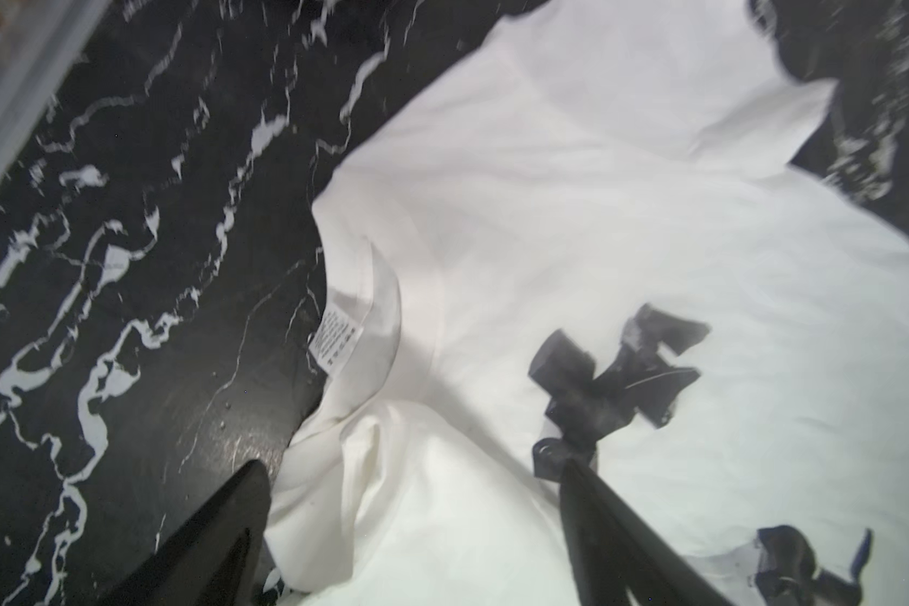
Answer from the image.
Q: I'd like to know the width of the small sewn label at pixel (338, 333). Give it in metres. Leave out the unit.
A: 0.023
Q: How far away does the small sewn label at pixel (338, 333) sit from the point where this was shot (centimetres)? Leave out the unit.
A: 20.4
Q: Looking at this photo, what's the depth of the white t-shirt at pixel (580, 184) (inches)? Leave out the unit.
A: 9.7
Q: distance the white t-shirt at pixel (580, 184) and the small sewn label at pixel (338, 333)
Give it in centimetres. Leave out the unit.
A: 18.3
